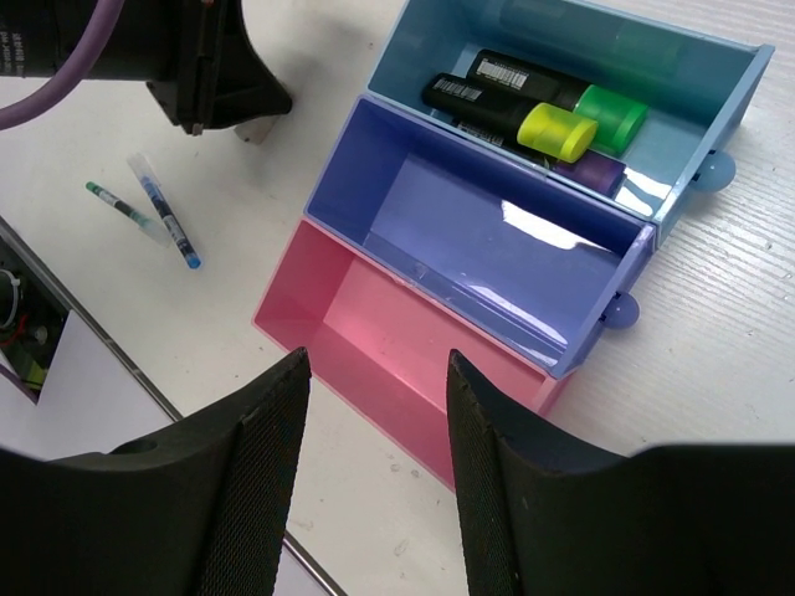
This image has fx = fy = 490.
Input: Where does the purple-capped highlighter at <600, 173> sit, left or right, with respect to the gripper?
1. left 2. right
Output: 2
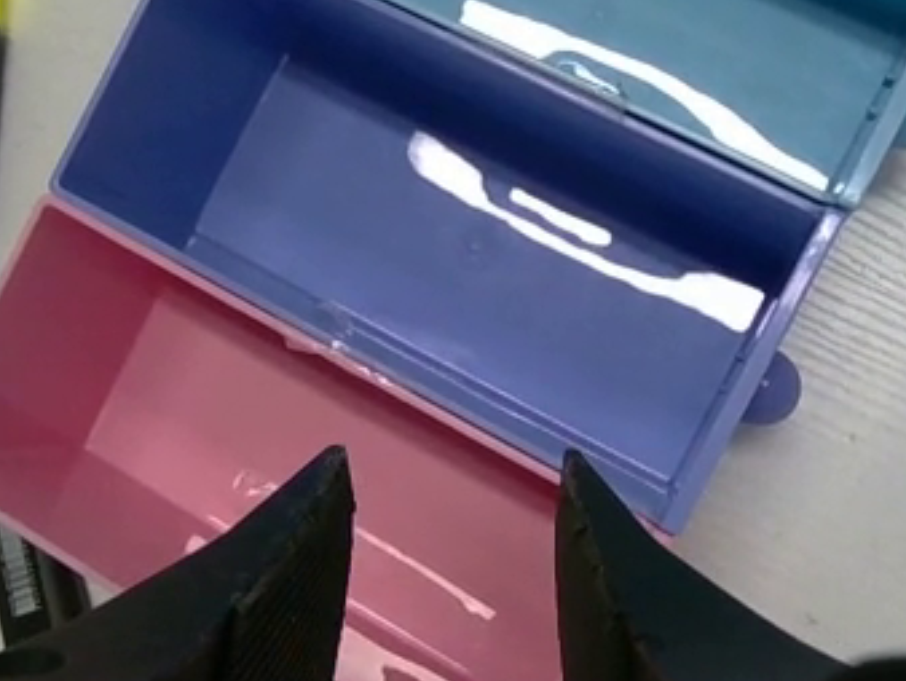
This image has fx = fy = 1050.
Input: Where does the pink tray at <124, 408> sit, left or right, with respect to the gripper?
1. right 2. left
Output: 2
